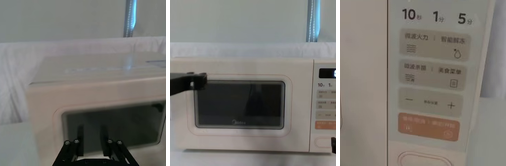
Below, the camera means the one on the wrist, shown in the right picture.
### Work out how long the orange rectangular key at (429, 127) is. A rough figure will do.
Approximately 6 centimeters

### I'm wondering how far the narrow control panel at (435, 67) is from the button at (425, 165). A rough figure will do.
Approximately 11 centimeters

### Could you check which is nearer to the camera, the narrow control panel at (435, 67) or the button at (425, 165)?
The narrow control panel

